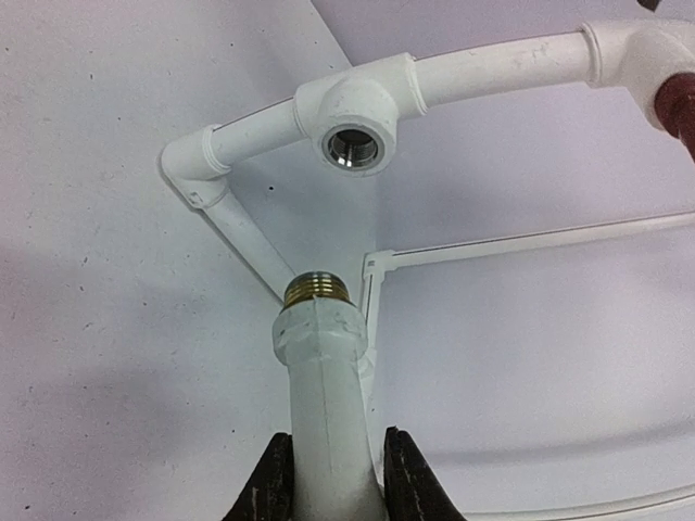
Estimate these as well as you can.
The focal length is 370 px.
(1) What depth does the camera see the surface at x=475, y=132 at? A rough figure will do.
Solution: 693 mm.
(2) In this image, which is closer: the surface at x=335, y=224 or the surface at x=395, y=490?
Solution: The surface at x=395, y=490.
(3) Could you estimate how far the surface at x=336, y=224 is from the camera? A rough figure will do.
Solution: 507 mm.
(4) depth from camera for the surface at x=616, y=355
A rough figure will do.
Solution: 500 mm.
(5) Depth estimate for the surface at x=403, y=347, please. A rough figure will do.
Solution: 648 mm.
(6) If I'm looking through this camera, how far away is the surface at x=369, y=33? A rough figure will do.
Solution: 609 mm.
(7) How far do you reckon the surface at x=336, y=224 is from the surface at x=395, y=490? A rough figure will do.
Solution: 451 mm.
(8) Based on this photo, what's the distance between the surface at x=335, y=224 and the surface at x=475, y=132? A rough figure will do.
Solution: 398 mm.
